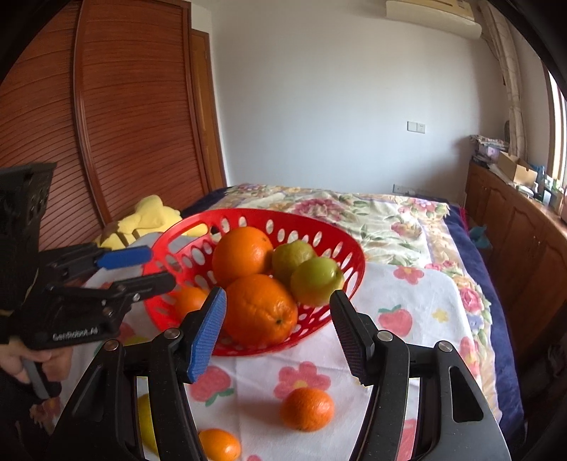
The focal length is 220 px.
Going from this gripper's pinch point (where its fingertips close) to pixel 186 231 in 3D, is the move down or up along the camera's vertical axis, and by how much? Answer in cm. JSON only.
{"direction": "up", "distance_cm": 4.1}

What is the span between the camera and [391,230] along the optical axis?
0.91 m

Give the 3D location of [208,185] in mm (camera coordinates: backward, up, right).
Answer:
(-1335, 313, -451)

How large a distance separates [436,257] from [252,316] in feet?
2.75

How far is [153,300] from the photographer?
0.609 ft

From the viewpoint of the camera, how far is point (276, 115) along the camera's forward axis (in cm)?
184.4

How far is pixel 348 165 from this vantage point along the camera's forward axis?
185.7cm

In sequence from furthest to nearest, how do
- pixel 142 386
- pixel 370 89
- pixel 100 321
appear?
pixel 370 89, pixel 142 386, pixel 100 321

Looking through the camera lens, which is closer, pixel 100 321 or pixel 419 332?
pixel 100 321

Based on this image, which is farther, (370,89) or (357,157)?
(357,157)

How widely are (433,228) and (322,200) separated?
627mm

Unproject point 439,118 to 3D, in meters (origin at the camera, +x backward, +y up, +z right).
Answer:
(-1.280, 0.994, 1.378)

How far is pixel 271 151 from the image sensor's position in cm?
206.9

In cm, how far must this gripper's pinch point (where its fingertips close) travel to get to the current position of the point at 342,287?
9.1

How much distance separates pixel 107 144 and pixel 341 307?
999mm

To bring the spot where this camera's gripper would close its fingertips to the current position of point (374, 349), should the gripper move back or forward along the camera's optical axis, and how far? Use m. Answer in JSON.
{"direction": "back", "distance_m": 0.058}

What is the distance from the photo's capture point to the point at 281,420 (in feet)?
0.49

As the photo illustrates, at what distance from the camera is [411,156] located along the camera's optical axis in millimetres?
1576

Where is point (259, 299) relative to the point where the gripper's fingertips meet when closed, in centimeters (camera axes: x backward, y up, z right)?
(-5.6, -2.1, -1.7)

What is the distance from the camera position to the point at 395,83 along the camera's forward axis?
1.30m

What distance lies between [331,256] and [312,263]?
0.07 meters

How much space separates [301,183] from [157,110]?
5.067ft

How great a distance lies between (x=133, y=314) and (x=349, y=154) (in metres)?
1.96

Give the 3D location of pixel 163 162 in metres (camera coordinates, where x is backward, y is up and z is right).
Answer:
(-0.960, 0.369, -0.587)

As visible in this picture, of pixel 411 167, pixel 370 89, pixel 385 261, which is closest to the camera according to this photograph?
pixel 385 261

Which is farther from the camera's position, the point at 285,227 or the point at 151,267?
the point at 285,227

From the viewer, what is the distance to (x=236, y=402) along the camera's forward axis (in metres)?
0.17
